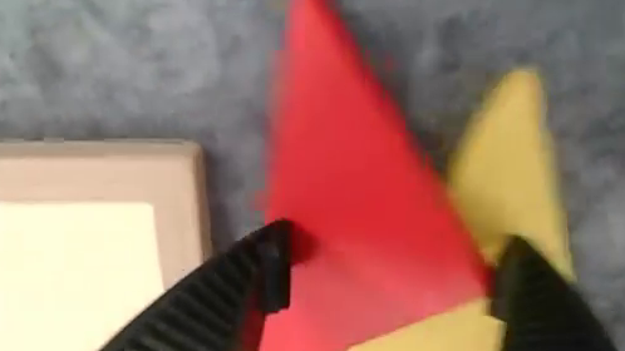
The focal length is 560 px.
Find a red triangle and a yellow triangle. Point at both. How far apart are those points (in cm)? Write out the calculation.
Red triangle: at (384, 253), depth ≈ 11.7 cm
Yellow triangle: at (502, 174), depth ≈ 11.7 cm
Gap across the image ≈ 2.9 cm
Depth gap = 11.7 - 11.7 = 0.0 cm
Distance = √(gap across the image² + depth gap²) = √(2.9² + 0.0²) = 2.9 cm
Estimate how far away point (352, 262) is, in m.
0.120
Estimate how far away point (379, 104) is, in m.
0.107
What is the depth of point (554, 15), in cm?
10.9
